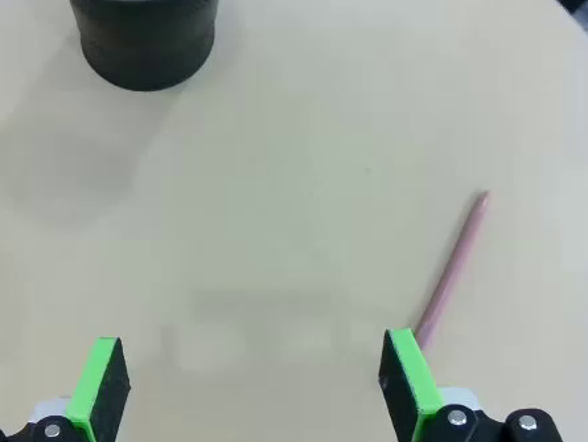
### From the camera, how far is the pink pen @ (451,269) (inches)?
Close to 11.5 inches.

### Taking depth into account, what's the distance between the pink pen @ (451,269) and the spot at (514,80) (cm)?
~15.9 centimeters

